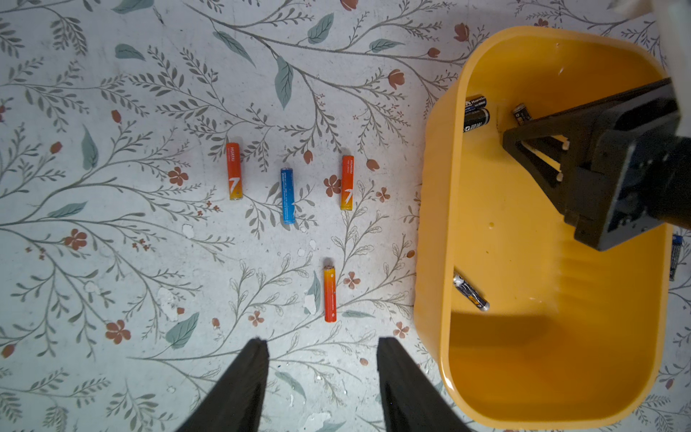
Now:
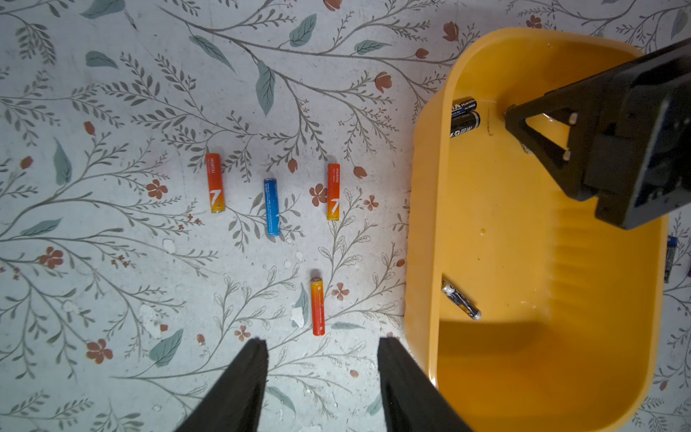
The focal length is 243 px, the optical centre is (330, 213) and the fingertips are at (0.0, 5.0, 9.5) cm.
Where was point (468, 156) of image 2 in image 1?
[478, 151]
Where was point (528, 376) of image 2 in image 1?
[536, 368]
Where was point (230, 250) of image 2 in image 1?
[247, 236]
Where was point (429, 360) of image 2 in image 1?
[441, 349]
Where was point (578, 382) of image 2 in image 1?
[584, 374]
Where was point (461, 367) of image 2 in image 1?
[470, 357]
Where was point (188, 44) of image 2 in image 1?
[212, 39]
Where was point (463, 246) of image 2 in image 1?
[472, 239]
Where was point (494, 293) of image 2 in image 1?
[502, 286]
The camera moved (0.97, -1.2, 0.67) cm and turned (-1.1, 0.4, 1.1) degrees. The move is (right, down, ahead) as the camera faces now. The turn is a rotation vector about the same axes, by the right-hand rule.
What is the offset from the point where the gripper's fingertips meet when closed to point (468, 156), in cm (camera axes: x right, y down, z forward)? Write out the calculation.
Match in image 1: (478, 151)
Lens distortion: small, but non-square pixels can throw off triangulation
Depth by eye: about 21.0 cm
Right of the camera: about 12.1 cm
Down from the camera: about -4.7 cm
From the fingertips = (right, down, depth) - fingertips = (12.1, -4.7, 21.0) - (0.0, 5.0, 9.5) = (12.1, -9.7, 11.5) cm
Between the fingers? no
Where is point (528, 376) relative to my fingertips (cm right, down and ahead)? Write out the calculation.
Match in image 1: (536, 368)
Lens distortion: small
With the camera's turn undone = (536, 368) rotated by (1.1, -0.4, -1.1) degrees = (534, 357)
Disparity in y = 357 - 376 = -19 px
Pixels from centre = 357 - 213 = 144 px
Depth = (focal length * move down - pixels from centre * move ahead) / disparity = (243 * (-1.2) - 144 * 0.67) / (-19) = (-291.6 - 96.48) / (-19) = -388.08 / (-19) = 20.4 cm
Right of the camera: about 16.9 cm
Down from the camera: about 12.9 cm
From the fingertips = (right, down, depth) - fingertips = (16.9, 12.9, 20.4) - (0.0, 5.0, 9.5) = (16.9, 7.9, 10.9) cm
Between the fingers? no
